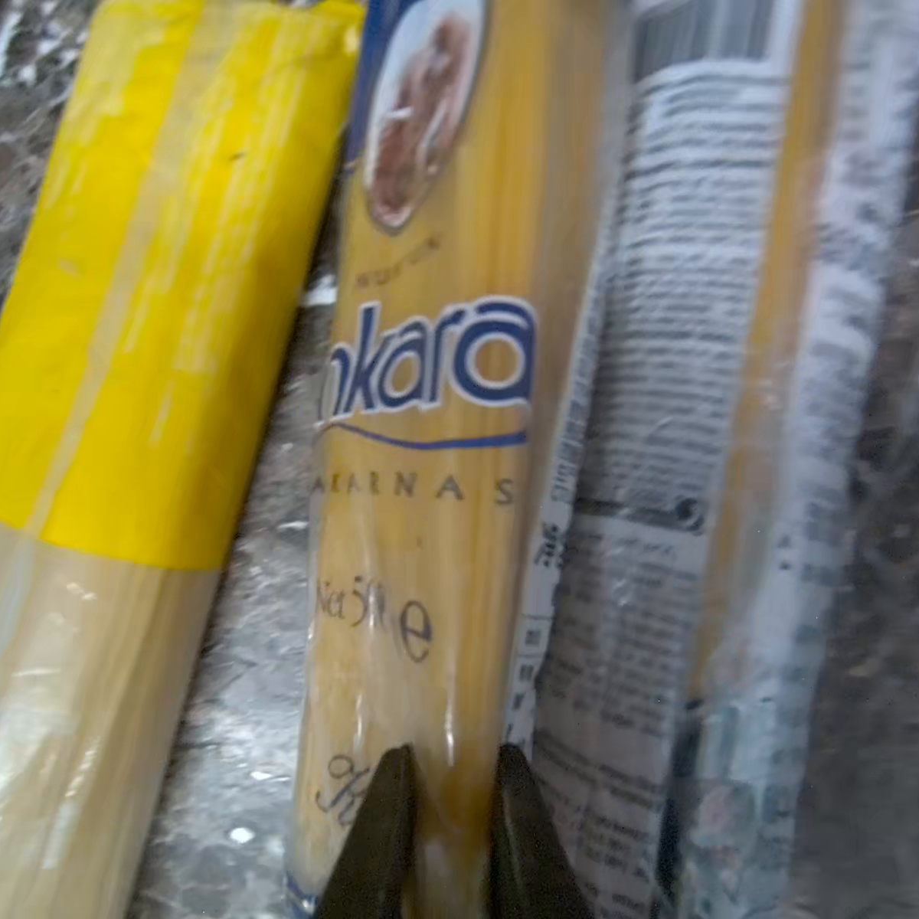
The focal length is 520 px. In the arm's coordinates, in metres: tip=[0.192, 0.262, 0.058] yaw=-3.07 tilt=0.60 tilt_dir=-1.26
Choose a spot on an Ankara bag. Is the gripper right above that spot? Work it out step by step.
Ankara bag: pixel (434, 445)
Spot straight below the gripper: (440, 770)
Error right in the image ~ 0.002 m
Error up in the image ~ 0.054 m
Image right, in the arm's axes = (cos(yaw), sin(yaw)) = (cos(-3.07), sin(-3.07)) = (-0.997, -0.072)
Image up, in the arm's axes = (-sin(yaw), cos(yaw)) = (0.072, -0.997)
Move = error right * image right + error up * image up = 0.002 * (-0.997, -0.072) + 0.054 * (0.072, -0.997) = (0.002, -0.054) m
New position = tip + move = (0.192, 0.262) + (0.002, -0.054) = (0.194, 0.208) m
Length of the move = sqrt(0.002**2 + (-0.054)**2) = 0.054 m
Lined up (within 0.02 m)? 0.054 >= 0.02, so no
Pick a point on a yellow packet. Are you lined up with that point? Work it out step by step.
Yellow packet: pixel (132, 318)
Spot straight below the gripper: (440, 770)
Error right in the image ~ -0.079 m
Error up in the image ~ 0.091 m
Image right, in the arm's axes = (cos(yaw), sin(yaw)) = (cos(-3.07), sin(-3.07)) = (-0.997, -0.072)
Image up, in the arm's axes = (-sin(yaw), cos(yaw)) = (0.072, -0.997)
Move = error right * image right + error up * image up = -0.079 * (-0.997, -0.072) + 0.091 * (0.072, -0.997) = (0.085, -0.085) m
New position = tip + move = (0.192, 0.262) + (0.085, -0.085) = (0.277, 0.177) m
Length of the move = sqrt(0.085**2 + (-0.085)**2) = 0.120 m
Lined up (within 0.02 m)? 0.120 >= 0.02, so no
